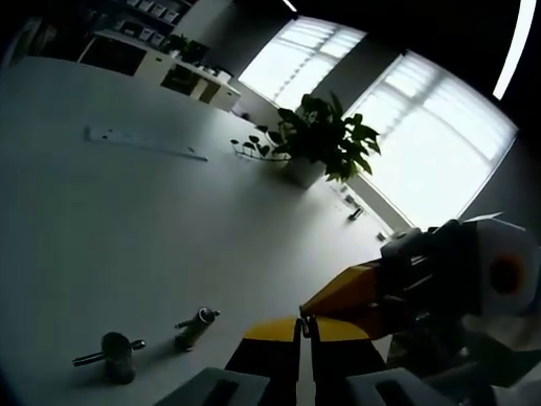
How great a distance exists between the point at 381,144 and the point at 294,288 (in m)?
2.366

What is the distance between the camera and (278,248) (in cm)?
39.7

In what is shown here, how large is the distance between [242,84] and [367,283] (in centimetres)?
432.1

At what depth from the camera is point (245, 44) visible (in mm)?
3873

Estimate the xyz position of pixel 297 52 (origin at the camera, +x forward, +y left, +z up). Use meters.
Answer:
(3.097, -0.355, 2.553)

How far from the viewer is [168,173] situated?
367 mm

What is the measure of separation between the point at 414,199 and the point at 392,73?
1.624 m

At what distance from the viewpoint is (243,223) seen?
1.291 ft

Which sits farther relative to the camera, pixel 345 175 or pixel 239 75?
pixel 239 75

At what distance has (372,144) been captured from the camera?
71.7 cm

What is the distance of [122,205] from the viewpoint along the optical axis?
24.4 centimetres

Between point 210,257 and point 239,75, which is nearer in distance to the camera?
point 210,257

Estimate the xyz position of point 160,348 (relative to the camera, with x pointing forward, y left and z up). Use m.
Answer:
(0.145, 0.102, -0.123)

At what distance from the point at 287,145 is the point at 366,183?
1818mm

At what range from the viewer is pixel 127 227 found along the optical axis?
226 mm

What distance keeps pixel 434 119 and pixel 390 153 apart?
0.689 metres

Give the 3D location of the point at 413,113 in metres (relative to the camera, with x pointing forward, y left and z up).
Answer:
(1.976, -1.573, 1.067)

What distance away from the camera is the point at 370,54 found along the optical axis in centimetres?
224.1

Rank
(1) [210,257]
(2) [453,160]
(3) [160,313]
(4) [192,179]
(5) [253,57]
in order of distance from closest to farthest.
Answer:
(3) [160,313], (1) [210,257], (4) [192,179], (2) [453,160], (5) [253,57]

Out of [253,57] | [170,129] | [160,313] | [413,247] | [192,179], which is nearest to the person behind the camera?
[413,247]

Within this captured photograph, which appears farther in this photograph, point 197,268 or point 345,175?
point 345,175

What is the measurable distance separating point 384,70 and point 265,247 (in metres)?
2.849

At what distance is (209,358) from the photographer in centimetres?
16.5
